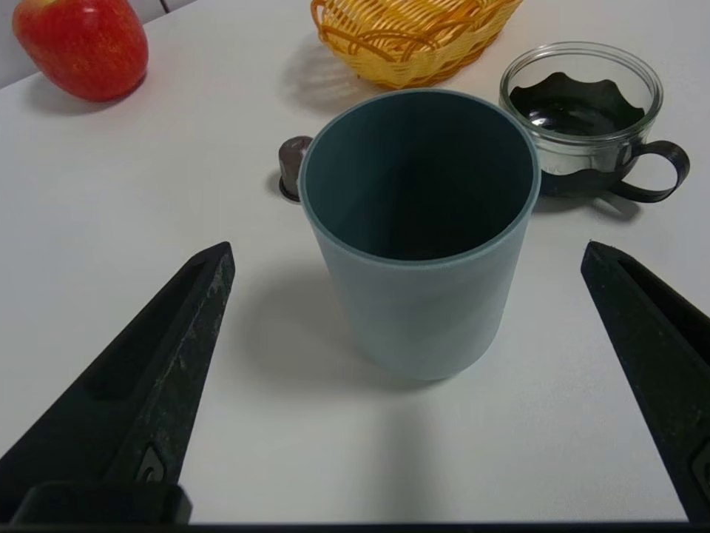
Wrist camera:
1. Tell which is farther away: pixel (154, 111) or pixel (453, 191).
Pixel (154, 111) is further.
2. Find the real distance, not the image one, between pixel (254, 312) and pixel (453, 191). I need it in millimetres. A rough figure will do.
Close to 118 millimeters.
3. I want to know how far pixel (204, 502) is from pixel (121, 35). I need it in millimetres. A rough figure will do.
Just about 308 millimeters.
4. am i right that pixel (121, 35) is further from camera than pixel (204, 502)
Yes.
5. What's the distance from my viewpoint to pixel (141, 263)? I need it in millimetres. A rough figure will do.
273 millimeters.
